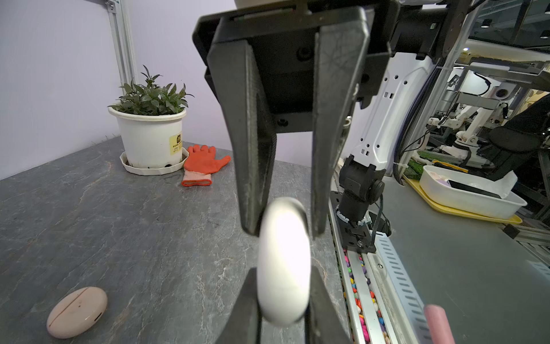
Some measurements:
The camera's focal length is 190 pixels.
farthest of the white case located at (283, 261) and pixel (60, 227):
pixel (60, 227)
lens-to-pixel (154, 252) distance:
31.9 centimeters
direct distance the white case located at (283, 261)–pixel (123, 112):
54.7 centimeters
real distance pixel (341, 289) to the pink case located at (77, 312):
34.7 centimeters
measured depth of the pink case located at (77, 312):
21.9 centimeters
pixel (123, 112) camera depth:
44.8 centimeters
depth reading for pixel (289, 22):
8.5 centimeters
pixel (338, 93) distance from lens:
7.4 centimeters
